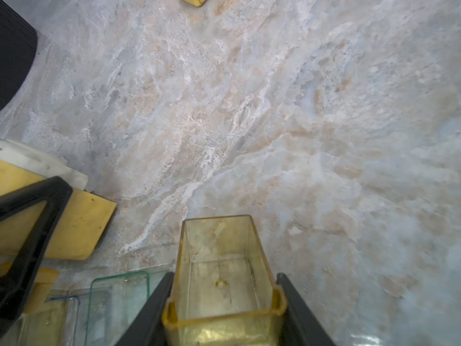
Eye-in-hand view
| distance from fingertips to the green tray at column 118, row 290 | 12.2cm. |
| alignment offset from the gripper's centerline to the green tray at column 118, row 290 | Left: 9.4cm; down: 6.7cm. |
